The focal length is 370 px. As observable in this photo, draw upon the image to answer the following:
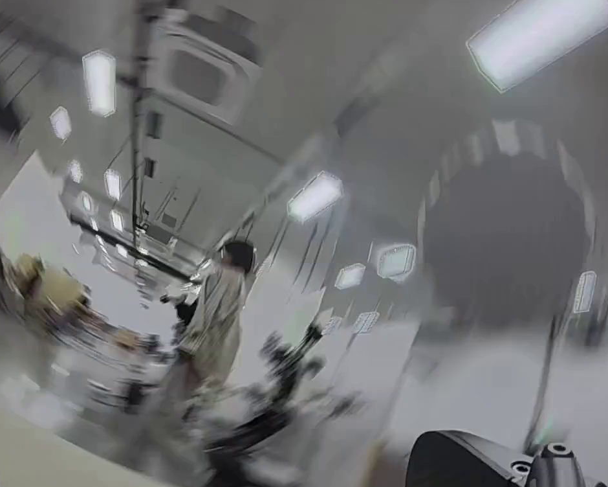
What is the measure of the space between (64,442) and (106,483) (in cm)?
24.1

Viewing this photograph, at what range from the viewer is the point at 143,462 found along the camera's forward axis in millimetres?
2157

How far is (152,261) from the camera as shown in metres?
8.02

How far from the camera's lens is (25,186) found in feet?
18.91

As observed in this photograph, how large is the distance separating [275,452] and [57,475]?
2.28 meters

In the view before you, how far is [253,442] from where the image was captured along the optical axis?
2.48 metres

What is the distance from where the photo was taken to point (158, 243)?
815.4 cm

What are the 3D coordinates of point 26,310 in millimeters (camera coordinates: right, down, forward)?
(-5032, 1226, 5317)

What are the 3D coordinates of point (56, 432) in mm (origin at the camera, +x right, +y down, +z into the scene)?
(-1654, 1349, 1922)

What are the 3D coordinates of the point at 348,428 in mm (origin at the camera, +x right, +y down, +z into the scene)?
(482, 1640, 3093)

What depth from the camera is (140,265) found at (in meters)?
7.85

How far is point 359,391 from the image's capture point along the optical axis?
324.3 centimetres

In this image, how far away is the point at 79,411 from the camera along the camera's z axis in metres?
2.66

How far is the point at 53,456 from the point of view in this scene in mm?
657

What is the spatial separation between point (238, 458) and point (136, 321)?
558.9 cm
